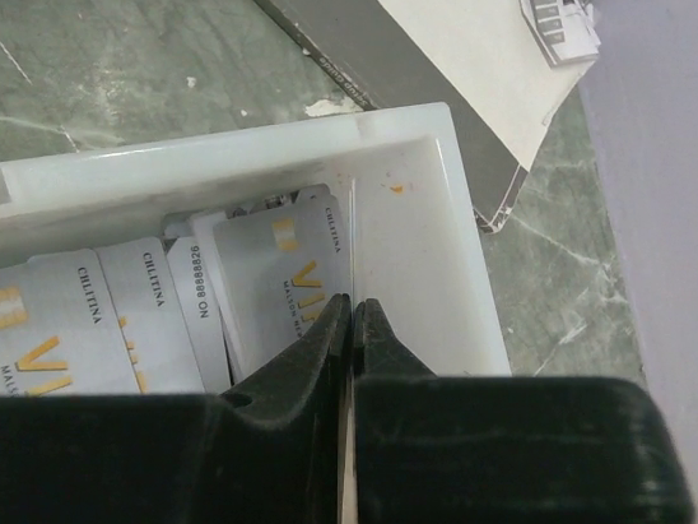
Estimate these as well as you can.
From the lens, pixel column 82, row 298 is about 15.8 cm away.
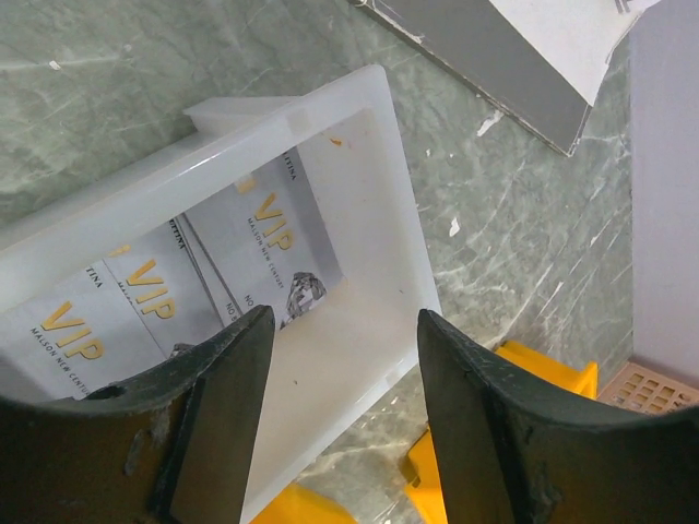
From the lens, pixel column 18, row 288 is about 8.9 cm away.
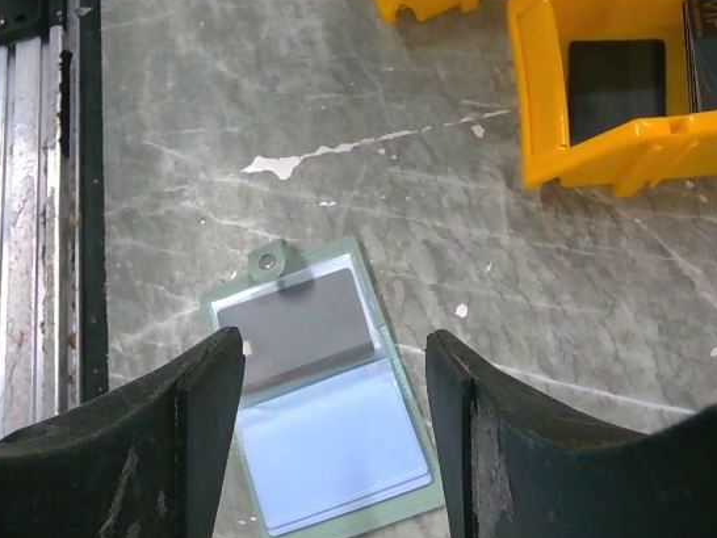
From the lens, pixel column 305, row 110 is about 34.3 cm away.
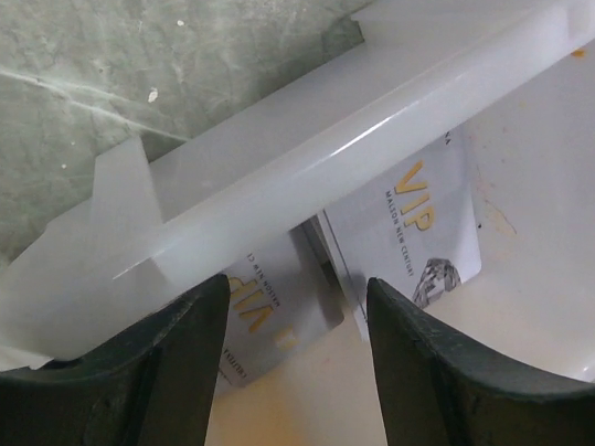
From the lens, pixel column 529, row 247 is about 15.7 cm away.
